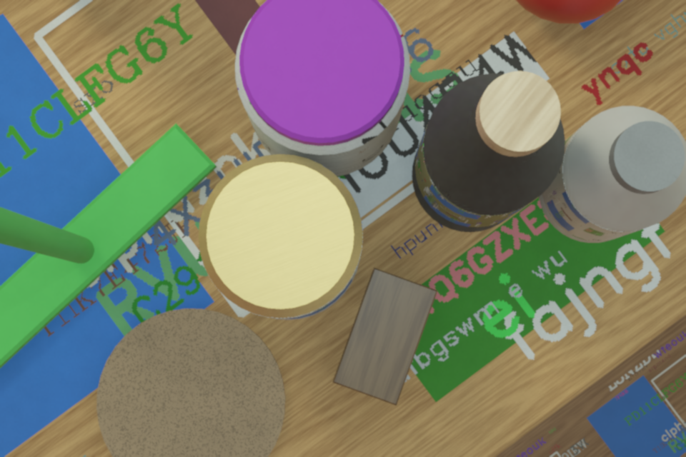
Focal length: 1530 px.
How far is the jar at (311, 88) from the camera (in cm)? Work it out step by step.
True span ≈ 7.7 cm
Edge pixels: (237, 88), (407, 88)
Span in pixels = 407 - 237 = 170 px
Distance from the camera = focal length * true span / span in pixels = 1530 * 7.7 / 170 = 69.3 cm
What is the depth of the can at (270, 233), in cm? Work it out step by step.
True span ≈ 7.4 cm
Edge pixels: (201, 216), (360, 256)
Span in pixels = sqrt((360 - 201)^2 + (256 - 216)^2) = 164 px
Distance from the camera = focal length * true span / span in pixels = 1530 * 7.4 / 164 = 69.0 cm
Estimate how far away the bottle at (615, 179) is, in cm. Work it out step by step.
True span ≈ 5.4 cm
Edge pixels: (591, 118), (635, 230)
Span in pixels = sqrt((635 - 591)^2 + (230 - 118)^2) = 120 px
Distance from the camera = focal length * true span / span in pixels = 1530 * 5.4 / 120 = 68.8 cm
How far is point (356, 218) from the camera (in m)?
0.69
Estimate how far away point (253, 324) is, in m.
0.79
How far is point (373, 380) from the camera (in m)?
0.75
